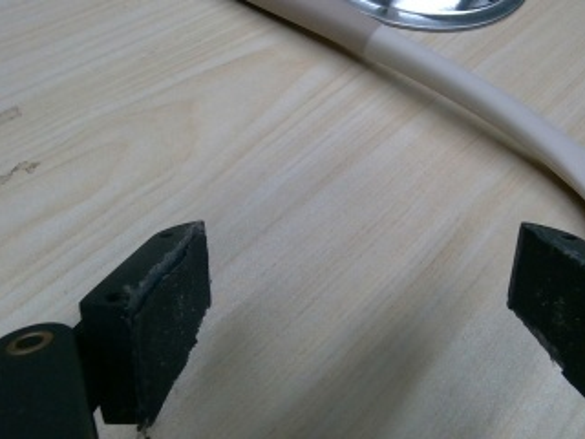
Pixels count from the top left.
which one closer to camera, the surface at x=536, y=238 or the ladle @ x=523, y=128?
surface at x=536, y=238
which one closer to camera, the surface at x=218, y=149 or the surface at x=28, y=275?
surface at x=28, y=275
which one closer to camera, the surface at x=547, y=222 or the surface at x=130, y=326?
surface at x=130, y=326
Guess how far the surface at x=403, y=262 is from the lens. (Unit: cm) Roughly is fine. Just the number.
13
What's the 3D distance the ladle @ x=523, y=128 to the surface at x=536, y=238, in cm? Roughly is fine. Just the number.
8
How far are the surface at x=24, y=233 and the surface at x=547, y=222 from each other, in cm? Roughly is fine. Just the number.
18
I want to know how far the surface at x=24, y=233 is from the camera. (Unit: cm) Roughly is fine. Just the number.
13
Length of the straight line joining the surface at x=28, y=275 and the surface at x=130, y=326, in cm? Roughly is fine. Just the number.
8
